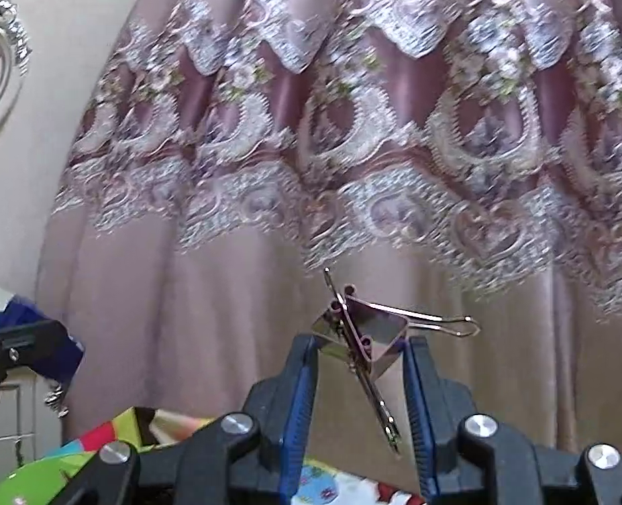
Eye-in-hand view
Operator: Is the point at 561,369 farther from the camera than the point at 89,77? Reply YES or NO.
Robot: NO.
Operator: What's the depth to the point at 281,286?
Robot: Approximately 0.793 metres.
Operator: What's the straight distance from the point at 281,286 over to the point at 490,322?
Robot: Approximately 0.394 metres.
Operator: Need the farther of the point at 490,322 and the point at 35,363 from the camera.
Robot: The point at 490,322.
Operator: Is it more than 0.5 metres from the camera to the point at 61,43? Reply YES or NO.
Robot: YES.
